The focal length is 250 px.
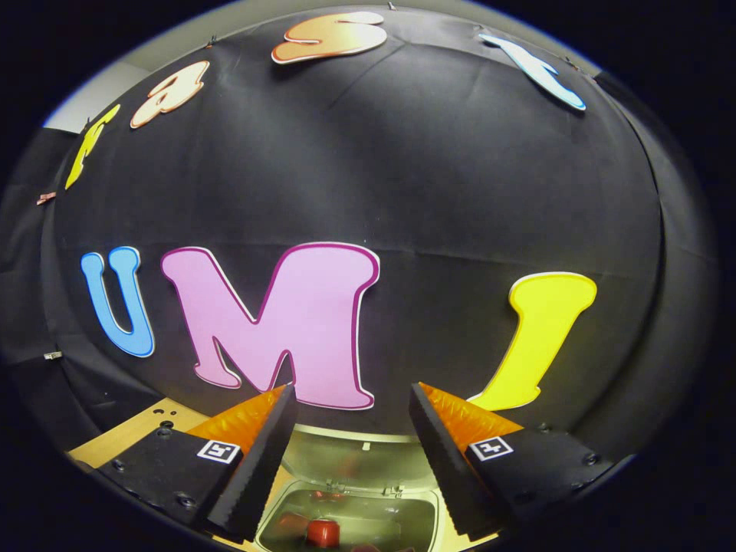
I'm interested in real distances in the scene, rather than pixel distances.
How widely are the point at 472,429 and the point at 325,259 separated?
9.58 inches

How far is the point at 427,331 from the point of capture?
29.7 cm

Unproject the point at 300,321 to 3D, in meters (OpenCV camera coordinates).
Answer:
(-0.087, 0.067, 0.304)

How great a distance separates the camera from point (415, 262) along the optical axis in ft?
0.911

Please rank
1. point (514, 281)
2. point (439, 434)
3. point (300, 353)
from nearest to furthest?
1. point (439, 434)
2. point (514, 281)
3. point (300, 353)

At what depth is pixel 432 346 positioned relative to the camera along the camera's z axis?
0.992 ft

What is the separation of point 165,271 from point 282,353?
9.93 inches

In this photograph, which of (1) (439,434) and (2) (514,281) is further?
(2) (514,281)

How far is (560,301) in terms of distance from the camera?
26.1cm

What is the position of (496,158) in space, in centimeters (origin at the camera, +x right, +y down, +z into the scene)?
(15.9, -16.3, 23.9)

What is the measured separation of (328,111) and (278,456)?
0.372m

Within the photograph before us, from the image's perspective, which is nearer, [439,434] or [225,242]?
[439,434]

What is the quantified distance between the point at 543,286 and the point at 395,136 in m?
0.278

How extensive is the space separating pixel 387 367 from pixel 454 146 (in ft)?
1.091

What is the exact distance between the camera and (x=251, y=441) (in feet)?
0.227

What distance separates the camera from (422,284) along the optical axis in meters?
0.283

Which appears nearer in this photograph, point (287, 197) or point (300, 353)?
point (287, 197)

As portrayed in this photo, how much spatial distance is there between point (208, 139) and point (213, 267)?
0.743 ft

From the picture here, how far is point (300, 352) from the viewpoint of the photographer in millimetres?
317

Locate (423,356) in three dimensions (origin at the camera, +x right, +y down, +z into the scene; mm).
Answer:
(76, 122, 308)

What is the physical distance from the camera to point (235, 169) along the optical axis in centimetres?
26.7

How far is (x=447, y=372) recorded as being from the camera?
1.026 ft

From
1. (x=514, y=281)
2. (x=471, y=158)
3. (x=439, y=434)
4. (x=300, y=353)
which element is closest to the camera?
(x=439, y=434)
